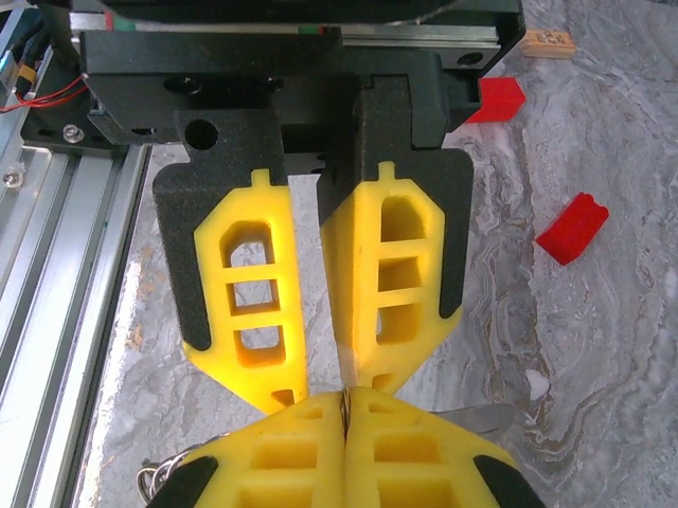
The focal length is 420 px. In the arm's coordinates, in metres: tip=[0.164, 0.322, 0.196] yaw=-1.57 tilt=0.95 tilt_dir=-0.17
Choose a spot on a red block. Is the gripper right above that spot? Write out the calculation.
Red block: at (583, 219)
Where the gripper would land: (276, 449)
Gap right in the picture ≈ 0.243 m
Gap up in the picture ≈ 0.173 m
Picture right, in the arm's axes = (cos(yaw), sin(yaw)) = (cos(-1.57), sin(-1.57)) = (0.001, -1.000)
Picture up, in the arm's axes = (-sin(yaw), cos(yaw)) = (1.000, 0.001)
Move = gap right · picture right + gap up · picture up = 0.243 · (0.001, -1.000) + 0.173 · (1.000, 0.001) = (0.173, -0.243) m
New position = tip + move = (0.164, 0.322) + (0.173, -0.243) = (0.337, 0.079) m
Length of the move = √(0.173² + (-0.243)²) = 0.298 m
Lined up (within 0.02 m)? 0.298 ≥ 0.02, so no
